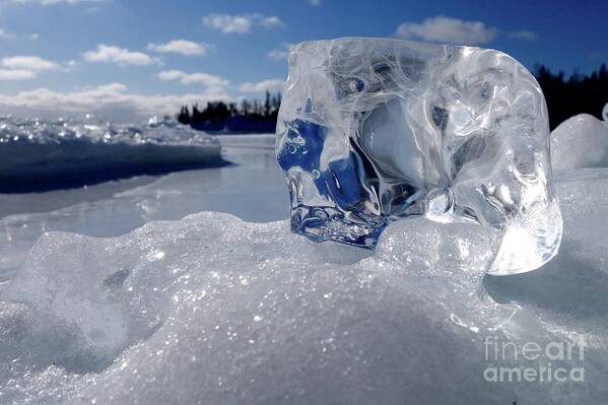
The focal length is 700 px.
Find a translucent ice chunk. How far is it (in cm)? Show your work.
Position in the image: (418, 144)
Opposite edges: (280, 110), (550, 179)
Apparent size = sqrt((550 - 280)^2 + (179 - 110)^2) = 279 px
Actual size ≈ 20.0 cm
Distance = focal length * actual size / apparent size = 700 * 20.0 / 279 = 50.2 cm
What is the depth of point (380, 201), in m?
0.512
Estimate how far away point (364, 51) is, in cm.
49.1
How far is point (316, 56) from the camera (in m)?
0.503
